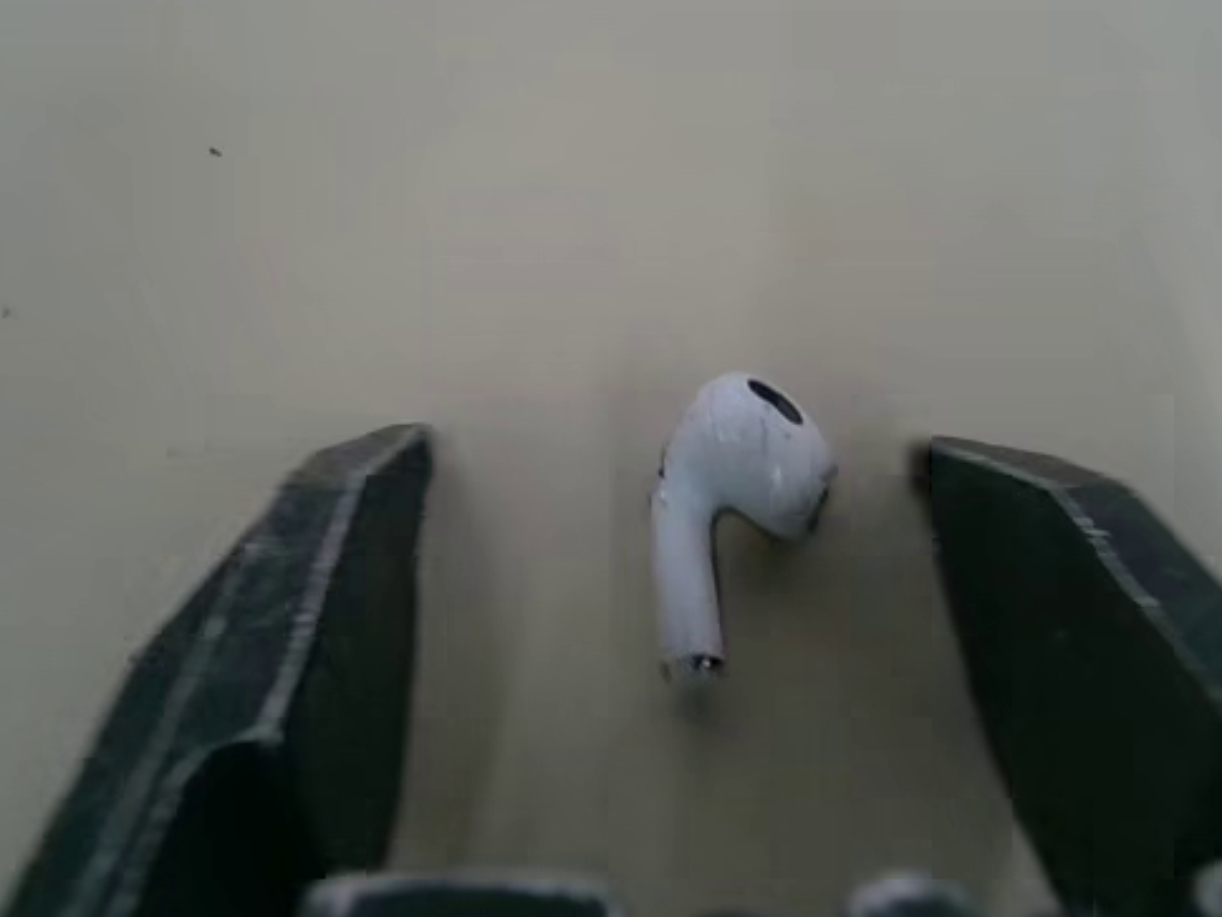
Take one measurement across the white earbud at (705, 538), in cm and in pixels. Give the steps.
Physical size ~ 2.4 cm
Opposite edges: (657, 615), (792, 402)
Size in pixels = sqrt((792 - 657)**2 + (615 - 402)**2) = 252 px
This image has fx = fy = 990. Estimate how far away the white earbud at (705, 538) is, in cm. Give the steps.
Depth = focal length * physical size / size in pixels = 990 * 2.4 / 252 = 9.4 cm
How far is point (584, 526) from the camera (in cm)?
10.3
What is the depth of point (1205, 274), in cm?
11.7
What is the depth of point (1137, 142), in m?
0.126
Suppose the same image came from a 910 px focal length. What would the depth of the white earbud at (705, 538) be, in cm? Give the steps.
Depth = focal length * physical size / size in pixels = 910 * 2.4 / 252 = 8.7 cm
